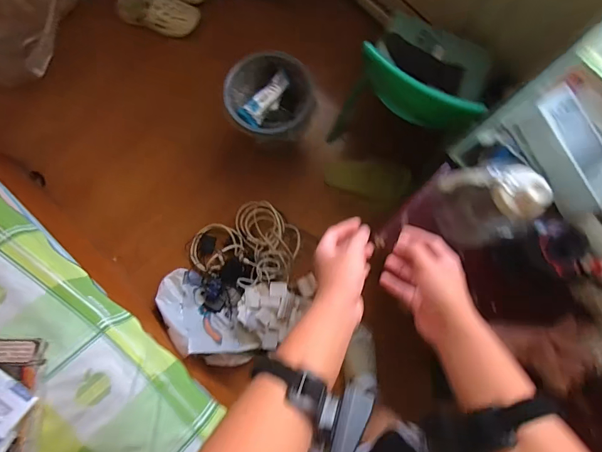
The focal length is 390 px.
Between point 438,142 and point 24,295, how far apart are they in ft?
3.390

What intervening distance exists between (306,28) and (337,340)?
1385 millimetres

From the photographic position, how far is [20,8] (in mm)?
1188

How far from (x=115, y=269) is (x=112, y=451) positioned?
0.543 metres

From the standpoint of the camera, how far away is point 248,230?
1.199 metres

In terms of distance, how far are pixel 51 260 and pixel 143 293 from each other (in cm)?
32.3

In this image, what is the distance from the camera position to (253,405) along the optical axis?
12.67 inches

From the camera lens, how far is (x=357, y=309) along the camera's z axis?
0.425 m

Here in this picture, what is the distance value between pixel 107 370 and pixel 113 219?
21.02 inches

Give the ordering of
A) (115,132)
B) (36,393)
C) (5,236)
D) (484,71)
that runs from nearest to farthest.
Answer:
(36,393) < (5,236) < (484,71) < (115,132)

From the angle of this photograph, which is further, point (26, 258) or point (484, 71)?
point (484, 71)

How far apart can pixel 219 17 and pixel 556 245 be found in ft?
4.135

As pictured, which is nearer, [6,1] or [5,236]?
[5,236]

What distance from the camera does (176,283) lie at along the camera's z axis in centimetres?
116.5

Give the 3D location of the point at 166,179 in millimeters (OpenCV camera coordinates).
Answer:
(-430, -147, 1247)

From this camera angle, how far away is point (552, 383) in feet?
2.225

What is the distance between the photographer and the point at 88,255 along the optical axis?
45.17 inches

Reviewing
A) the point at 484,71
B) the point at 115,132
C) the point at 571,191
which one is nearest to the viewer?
the point at 571,191

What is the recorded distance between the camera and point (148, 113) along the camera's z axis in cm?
123.7

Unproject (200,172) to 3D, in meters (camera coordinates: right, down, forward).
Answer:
(-0.329, -0.175, 1.278)

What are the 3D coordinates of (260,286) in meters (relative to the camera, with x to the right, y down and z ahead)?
(-0.117, 0.175, 1.130)

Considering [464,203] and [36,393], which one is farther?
[36,393]

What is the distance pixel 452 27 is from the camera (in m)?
1.023
